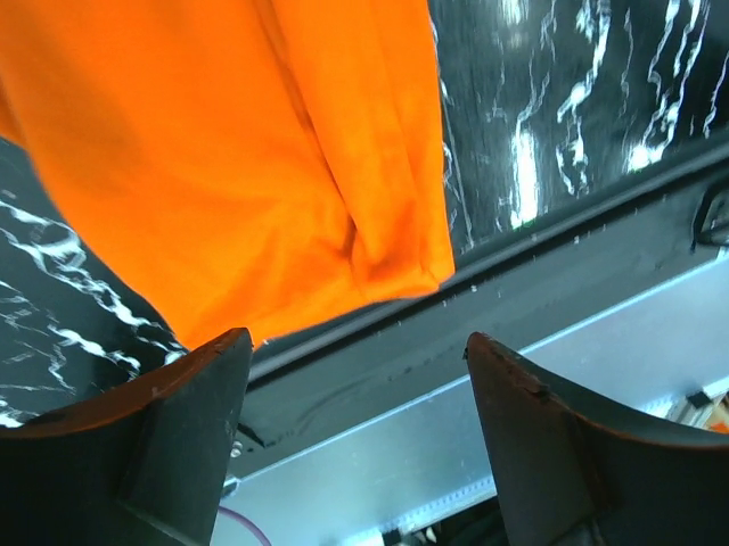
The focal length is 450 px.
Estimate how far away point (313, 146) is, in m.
0.212
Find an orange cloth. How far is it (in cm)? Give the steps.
Pixel: (242, 152)
Edge pixels: (39, 172), (441, 172)
Size in pixels = 441 - 39 = 402 px
True size ≈ 17.8 cm
Distance from the camera = focal length × true size / size in pixels = 450 × 17.8 / 402 = 19.9 cm
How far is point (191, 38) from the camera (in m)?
0.168
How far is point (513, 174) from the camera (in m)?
0.271
